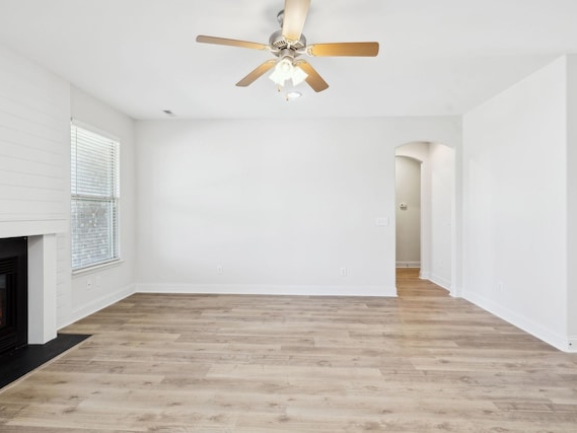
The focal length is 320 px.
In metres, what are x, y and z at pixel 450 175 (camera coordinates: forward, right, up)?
(5.43, 2.72, 0.68)

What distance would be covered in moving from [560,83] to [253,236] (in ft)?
13.5

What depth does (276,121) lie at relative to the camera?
202 inches

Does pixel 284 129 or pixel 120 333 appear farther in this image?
pixel 284 129

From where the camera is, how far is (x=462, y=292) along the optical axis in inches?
193

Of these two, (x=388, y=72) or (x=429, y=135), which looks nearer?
(x=388, y=72)

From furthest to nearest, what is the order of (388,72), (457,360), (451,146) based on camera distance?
(451,146), (388,72), (457,360)

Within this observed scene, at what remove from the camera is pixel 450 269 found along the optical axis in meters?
5.36

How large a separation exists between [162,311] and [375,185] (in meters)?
3.56

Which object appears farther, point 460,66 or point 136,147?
point 136,147

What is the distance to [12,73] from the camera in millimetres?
2947

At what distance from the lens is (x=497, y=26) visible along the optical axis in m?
2.54

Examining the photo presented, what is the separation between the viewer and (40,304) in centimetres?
315

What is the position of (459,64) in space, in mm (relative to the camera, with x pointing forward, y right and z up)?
(3202, 1694, 1502)

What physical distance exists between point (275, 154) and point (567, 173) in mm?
3574

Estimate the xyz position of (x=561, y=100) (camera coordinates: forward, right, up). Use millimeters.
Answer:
(3071, 2588, 1096)

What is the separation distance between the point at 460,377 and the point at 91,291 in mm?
4202

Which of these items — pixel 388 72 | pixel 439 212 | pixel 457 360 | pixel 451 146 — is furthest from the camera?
pixel 439 212

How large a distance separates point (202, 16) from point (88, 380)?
2884 millimetres

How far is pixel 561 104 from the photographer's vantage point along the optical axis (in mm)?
3067

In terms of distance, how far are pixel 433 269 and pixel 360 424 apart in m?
4.84

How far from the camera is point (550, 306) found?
126 inches

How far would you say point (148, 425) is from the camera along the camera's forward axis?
1950mm
